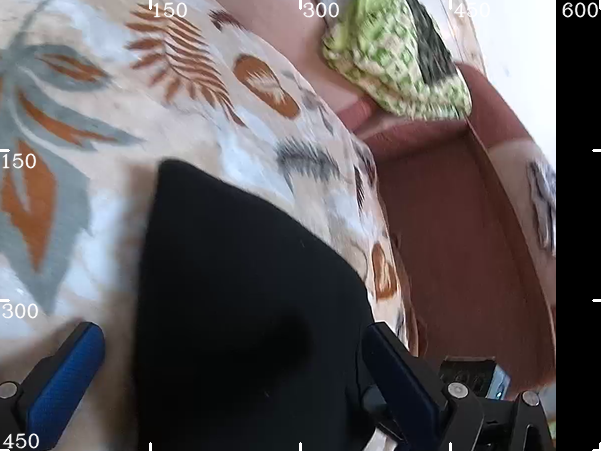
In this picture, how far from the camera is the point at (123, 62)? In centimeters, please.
16.3 cm.

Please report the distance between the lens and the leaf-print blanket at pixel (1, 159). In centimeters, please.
8.1 cm.

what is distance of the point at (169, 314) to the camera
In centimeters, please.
11.8 cm.

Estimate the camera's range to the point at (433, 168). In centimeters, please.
78.7 cm.

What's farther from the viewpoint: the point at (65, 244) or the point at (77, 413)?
The point at (65, 244).

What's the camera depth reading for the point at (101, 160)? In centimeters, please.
12.8 cm.

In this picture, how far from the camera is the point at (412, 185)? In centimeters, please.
79.8 cm.

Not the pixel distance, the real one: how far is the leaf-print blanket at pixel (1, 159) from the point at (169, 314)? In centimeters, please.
9.6 cm.

